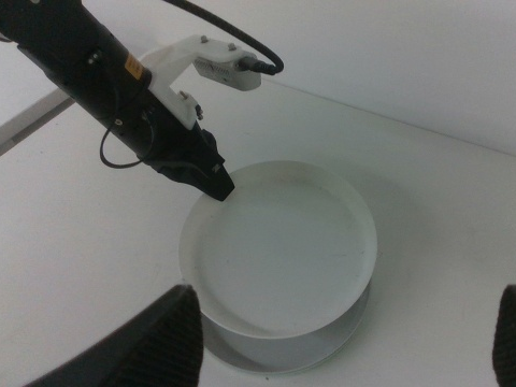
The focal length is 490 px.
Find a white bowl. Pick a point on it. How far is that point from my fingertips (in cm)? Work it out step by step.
Where the fingertips would meet: at (349, 322), depth ≈ 11.9 cm
White bowl: at (281, 247), depth ≈ 51.8 cm
Forward = object depth − fingertip depth = 51.8 − 11.9 = 39.9 cm
Right of the fingertips ≈ -5.1 cm
Down from the fingertips ≈ 2.7 cm
Total distance = √(forward² + right² + down²) = √(39.9² + (-5.1)² + 2.7²) = 40.3 cm
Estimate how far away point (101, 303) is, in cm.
51.7
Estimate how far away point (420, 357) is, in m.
0.46
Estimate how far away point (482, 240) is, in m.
0.55
